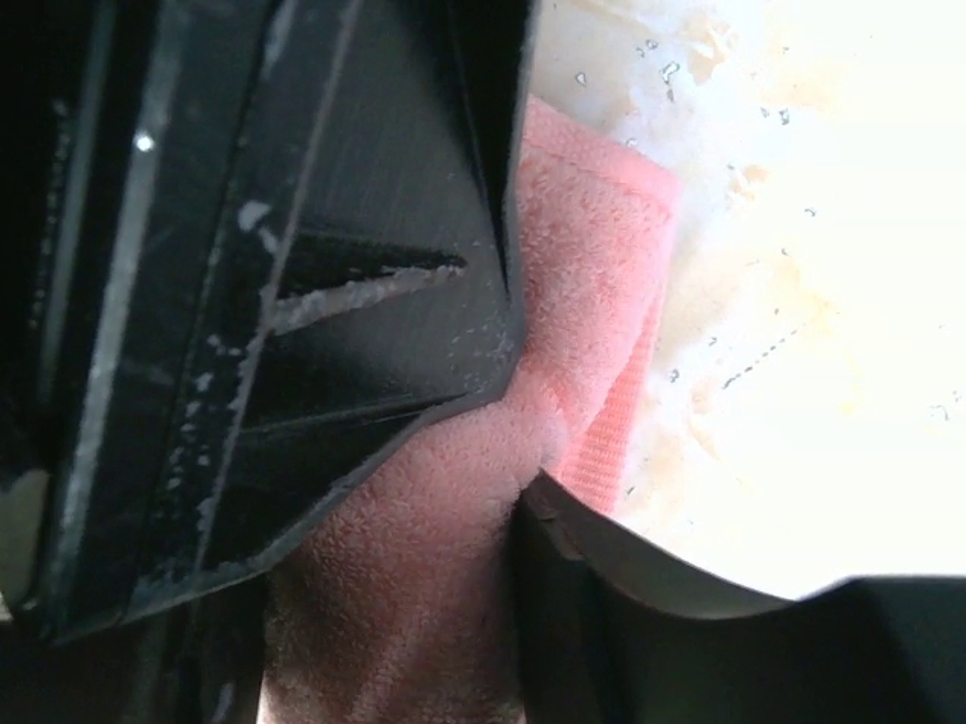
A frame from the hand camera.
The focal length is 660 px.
Question: Please report the distance between the fingertips and the pink towel at (392, 654). Use centimetres. Return JSON.
Answer: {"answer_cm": 4.8}

